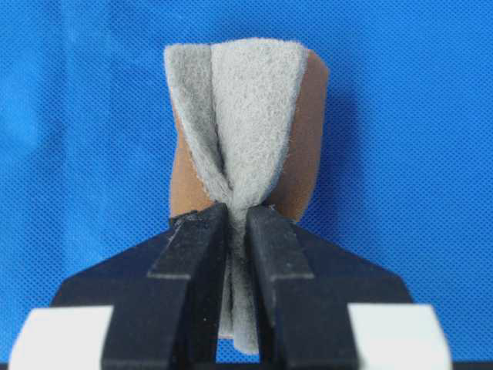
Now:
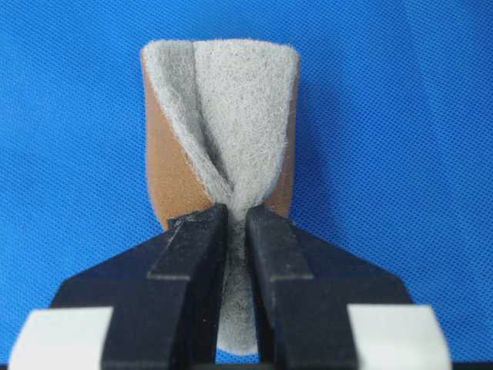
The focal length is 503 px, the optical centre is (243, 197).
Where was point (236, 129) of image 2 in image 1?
moved
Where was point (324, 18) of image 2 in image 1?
out of view
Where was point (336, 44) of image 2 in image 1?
out of view
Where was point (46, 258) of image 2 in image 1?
[385, 255]
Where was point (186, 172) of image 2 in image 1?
moved
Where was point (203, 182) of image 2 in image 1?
moved
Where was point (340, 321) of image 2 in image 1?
on the gripper
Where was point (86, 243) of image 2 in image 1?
[427, 247]
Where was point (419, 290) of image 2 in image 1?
out of view
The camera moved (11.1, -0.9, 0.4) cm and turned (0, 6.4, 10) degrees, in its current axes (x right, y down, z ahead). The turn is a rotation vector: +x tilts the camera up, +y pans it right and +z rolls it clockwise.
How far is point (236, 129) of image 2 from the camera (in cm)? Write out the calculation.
Match in image 1: it moved, so can't triangulate
Depth ≈ 16.0 cm
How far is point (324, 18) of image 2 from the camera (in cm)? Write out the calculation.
Match in image 1: out of view, so can't triangulate
Depth ≈ 20.8 cm
